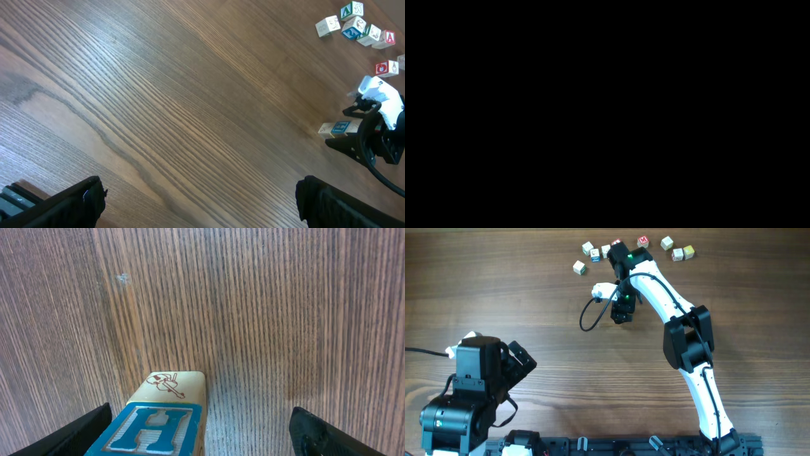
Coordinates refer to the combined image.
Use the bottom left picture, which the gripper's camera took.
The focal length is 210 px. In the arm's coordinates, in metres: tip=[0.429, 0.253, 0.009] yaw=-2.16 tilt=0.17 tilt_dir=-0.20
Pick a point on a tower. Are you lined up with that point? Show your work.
Tower: pixel (161, 417)
Going straight down, the gripper lands at: (202, 394)
Error right in the image: about -0.012 m
Error up in the image: about 0.014 m (measured parallel to the ground, though from here the point appears below the landing spot)
Image right, in the arm's axes = (cos(yaw), sin(yaw)) = (cos(-2.16), sin(-2.16)) = (-0.556, -0.831)
Image up, in the arm's axes = (-sin(yaw), cos(yaw)) = (0.831, -0.556)
Move = error right * image right + error up * image up = -0.012 * (-0.556, -0.831) + 0.014 * (0.831, -0.556) = (0.018, 0.002) m
Target = tip + move = (0.429, 0.253) + (0.018, 0.002) = (0.447, 0.255) m
Distance to move = sqrt(0.018^2 + 0.002^2) = 0.018 m
Lined up (within 0.02 m)? 0.018 < 0.02, so yes
